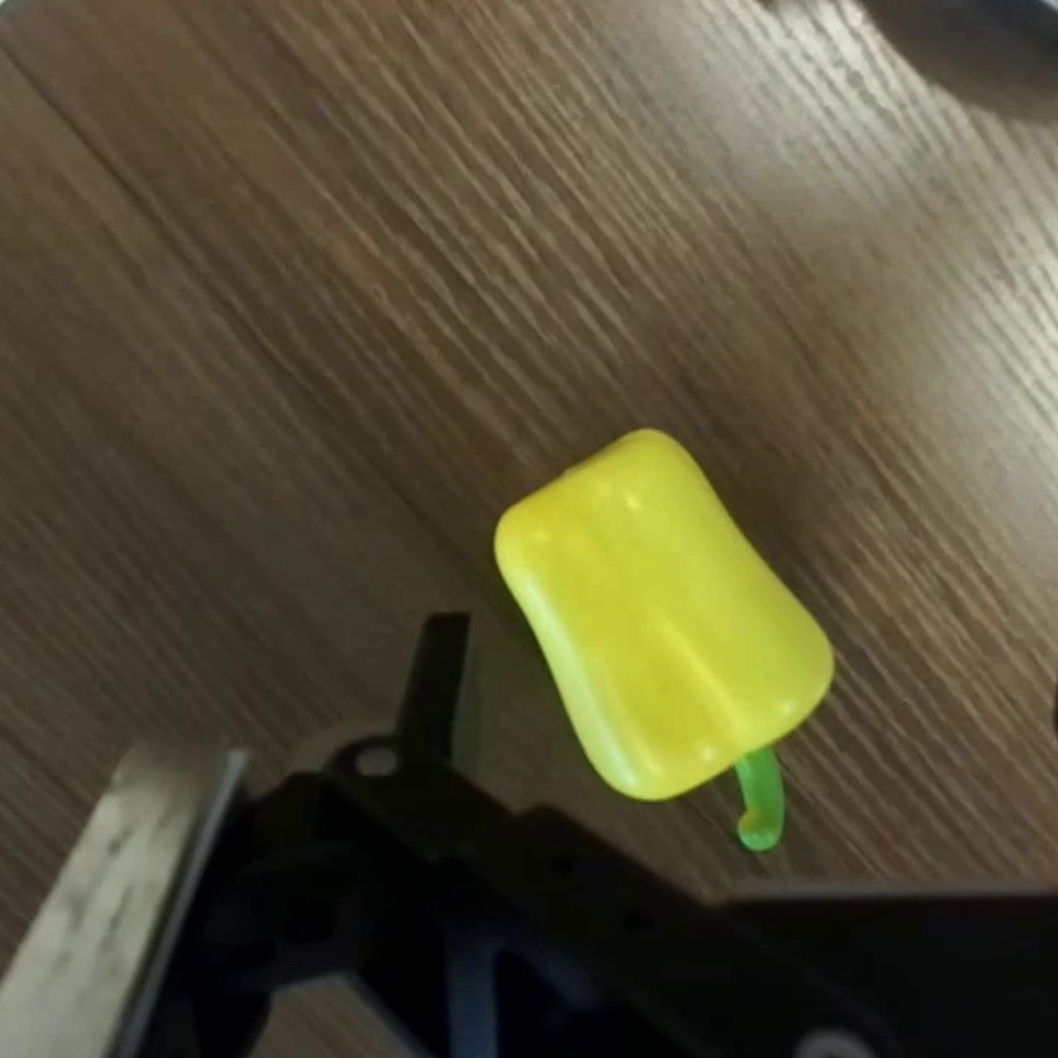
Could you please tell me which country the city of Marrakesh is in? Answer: Marrakesh is in Morocco.
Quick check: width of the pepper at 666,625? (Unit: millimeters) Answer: Approx. 43 mm.
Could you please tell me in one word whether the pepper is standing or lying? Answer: Lying
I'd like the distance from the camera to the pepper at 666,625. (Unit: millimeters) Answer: Approx. 175 mm.
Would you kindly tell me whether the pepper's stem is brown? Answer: No, it's green.
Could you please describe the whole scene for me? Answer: A shiny yellow pepper with a curved green stem lies on a brown wood-grain surface. Dark mechanical gripper parts reach in from the bottom of the view, and light reflects off the surface at the upper right.
